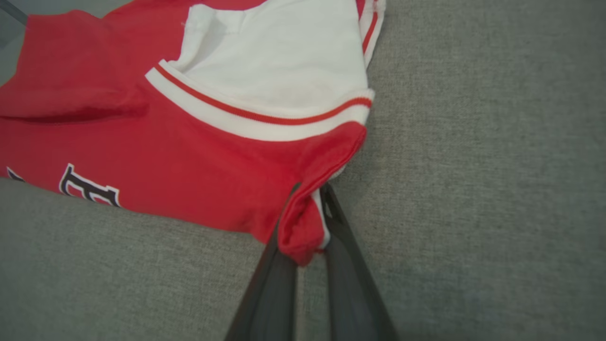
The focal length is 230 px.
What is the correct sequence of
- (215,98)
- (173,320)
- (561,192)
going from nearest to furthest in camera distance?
1. (561,192)
2. (173,320)
3. (215,98)

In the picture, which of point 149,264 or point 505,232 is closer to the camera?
point 505,232

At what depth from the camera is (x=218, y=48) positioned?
15.3cm

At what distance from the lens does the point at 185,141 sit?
13.4 centimetres

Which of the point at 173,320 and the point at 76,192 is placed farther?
the point at 76,192

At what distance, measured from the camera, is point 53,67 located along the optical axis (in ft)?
0.68

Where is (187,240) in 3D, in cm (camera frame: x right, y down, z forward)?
(-6.0, 3.7, 12.1)

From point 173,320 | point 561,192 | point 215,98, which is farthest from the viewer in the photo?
point 215,98

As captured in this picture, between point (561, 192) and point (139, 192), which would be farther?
point (139, 192)

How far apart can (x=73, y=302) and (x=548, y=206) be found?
242 mm

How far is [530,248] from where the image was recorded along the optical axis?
3.31 inches

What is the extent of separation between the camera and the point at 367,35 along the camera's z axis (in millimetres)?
131

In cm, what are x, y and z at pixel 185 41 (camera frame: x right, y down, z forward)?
(-7.7, -8.4, 15.2)

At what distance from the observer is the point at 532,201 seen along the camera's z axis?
89 mm

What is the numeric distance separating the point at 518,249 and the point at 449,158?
4.2 cm

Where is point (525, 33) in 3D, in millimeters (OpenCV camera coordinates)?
(115, -70, 115)

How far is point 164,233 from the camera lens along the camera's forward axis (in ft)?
0.41

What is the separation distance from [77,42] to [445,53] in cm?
30.8

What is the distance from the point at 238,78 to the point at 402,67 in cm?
9.2

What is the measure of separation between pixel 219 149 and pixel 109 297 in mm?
101

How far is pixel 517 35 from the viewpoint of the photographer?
11.6 cm

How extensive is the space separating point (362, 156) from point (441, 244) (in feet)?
0.16

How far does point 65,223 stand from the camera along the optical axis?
14.9 cm
